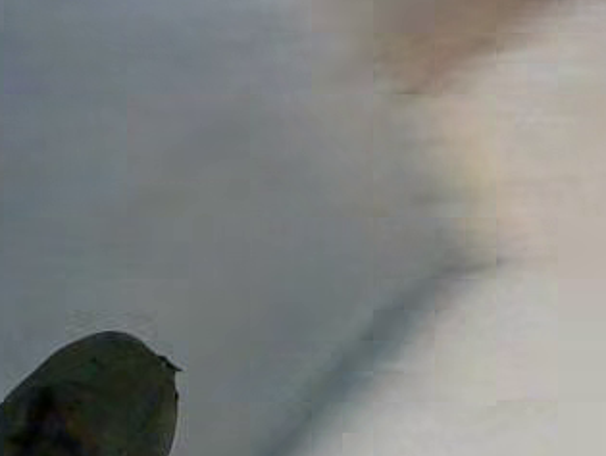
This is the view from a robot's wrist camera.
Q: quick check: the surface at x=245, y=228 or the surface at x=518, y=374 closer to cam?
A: the surface at x=245, y=228
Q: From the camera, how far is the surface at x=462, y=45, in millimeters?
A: about 815 mm
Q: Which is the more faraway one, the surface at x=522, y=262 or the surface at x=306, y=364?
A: the surface at x=522, y=262
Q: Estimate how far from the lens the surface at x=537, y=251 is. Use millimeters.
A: about 481 mm
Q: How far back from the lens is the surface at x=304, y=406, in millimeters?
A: about 319 mm
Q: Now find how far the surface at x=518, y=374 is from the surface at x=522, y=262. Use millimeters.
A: about 108 mm
